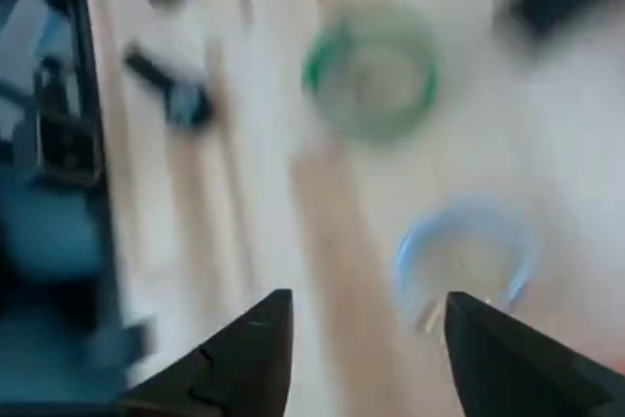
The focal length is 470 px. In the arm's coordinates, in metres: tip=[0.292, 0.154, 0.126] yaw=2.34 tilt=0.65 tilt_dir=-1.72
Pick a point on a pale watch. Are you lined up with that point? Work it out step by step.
Pale watch: at (186, 106)
Spot straight below the gripper: (461, 302)
Offset right in the image ≈ -0.164 m
Offset up in the image ≈ 0.123 m
Image right, in the arm's axes = (cos(yaw), sin(yaw)) = (cos(2.34), sin(2.34)) = (-0.696, 0.718)
Image up, in the arm's axes = (-sin(yaw), cos(yaw)) = (-0.718, -0.696)
Move = offset right * image right + offset up * image up = -0.164 * (-0.696, 0.718) + 0.123 * (-0.718, -0.696) = (0.026, -0.203) m
Goal = tip + move = (0.292, 0.154) + (0.026, -0.203) = (0.318, -0.049) m
Distance to move = sqrt(0.026^2 + (-0.203)^2) = 0.205 m
Lined up (within 0.02 m)? 0.205 >= 0.02, so no
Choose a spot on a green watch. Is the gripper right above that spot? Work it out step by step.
Green watch: at (370, 69)
Spot straight below the gripper: (461, 302)
Offset right in the image ≈ -0.046 m
Offset up in the image ≈ 0.132 m
Image right, in the arm's axes = (cos(yaw), sin(yaw)) = (cos(2.34), sin(2.34)) = (-0.696, 0.718)
Image up, in the arm's axes = (-sin(yaw), cos(yaw)) = (-0.718, -0.696)
Move = offset right * image right + offset up * image up = -0.046 * (-0.696, 0.718) + 0.132 * (-0.718, -0.696) = (-0.063, -0.125) m
Goal = tip + move = (0.292, 0.154) + (-0.063, -0.125) = (0.229, 0.029) m
Distance to move = sqrt((-0.063)^2 + (-0.125)^2) = 0.140 m
Lined up (within 0.02 m)? 0.140 >= 0.02, so no
